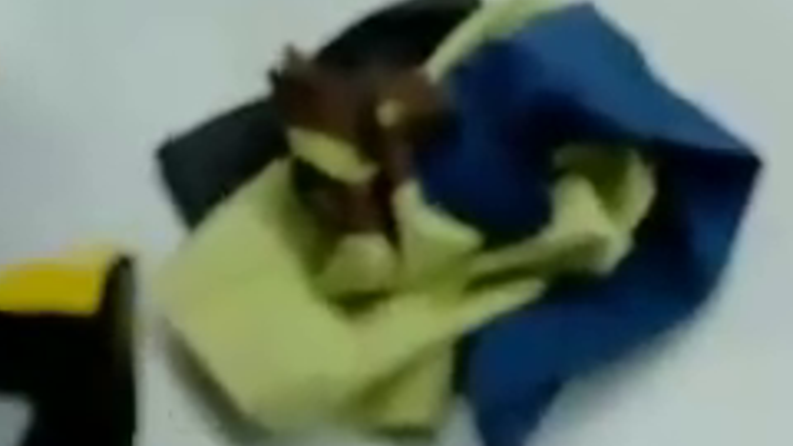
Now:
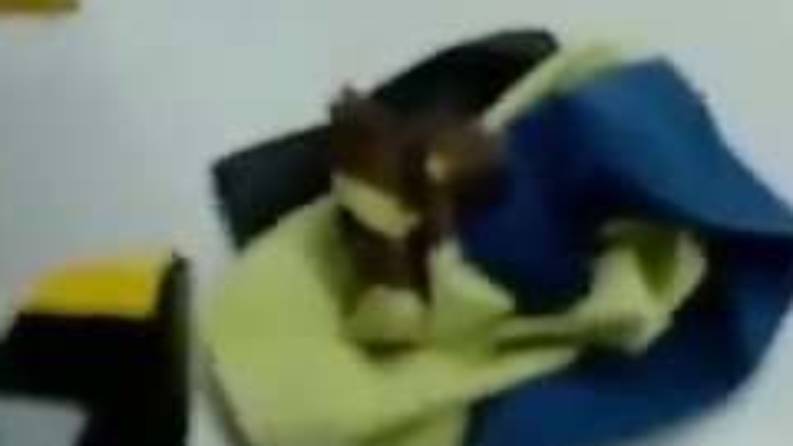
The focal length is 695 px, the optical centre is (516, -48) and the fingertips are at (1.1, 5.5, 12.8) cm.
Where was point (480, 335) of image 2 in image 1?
[452, 273]
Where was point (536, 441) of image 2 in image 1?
[525, 370]
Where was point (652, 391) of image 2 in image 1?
[624, 308]
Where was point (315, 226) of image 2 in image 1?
[271, 191]
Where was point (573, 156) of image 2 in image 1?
[516, 94]
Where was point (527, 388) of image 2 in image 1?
[504, 321]
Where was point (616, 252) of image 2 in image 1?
[570, 180]
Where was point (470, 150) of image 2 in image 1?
[420, 94]
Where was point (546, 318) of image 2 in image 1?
[514, 249]
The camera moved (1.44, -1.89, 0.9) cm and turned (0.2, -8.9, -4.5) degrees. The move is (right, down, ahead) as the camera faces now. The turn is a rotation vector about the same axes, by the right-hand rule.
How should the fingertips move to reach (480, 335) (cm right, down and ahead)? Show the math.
Match in image 1: (452, 273)
Lens distortion: too large to triangulate
Depth ≈ 20.0 cm
Right of the camera ≈ -1.2 cm
Down from the camera ≈ 12.4 cm
From the fingertips = (right, down, depth) − fingertips = (-1.2, 12.4, 20.0) − (1.1, 5.5, 12.8) = (-2.3, 6.9, 7.2) cm
If I closed now, would that point be between the fingertips? no
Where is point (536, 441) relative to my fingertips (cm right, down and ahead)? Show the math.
Match in image 1: (525, 370)
Lens distortion: too large to triangulate
Depth ≈ 16.4 cm
Right of the camera ≈ 0.6 cm
Down from the camera ≈ 14.1 cm
From the fingertips = (right, down, depth) − fingertips = (0.6, 14.1, 16.4) − (1.1, 5.5, 12.8) = (-0.5, 8.6, 3.6) cm
If I closed now, would that point be between the fingertips? no
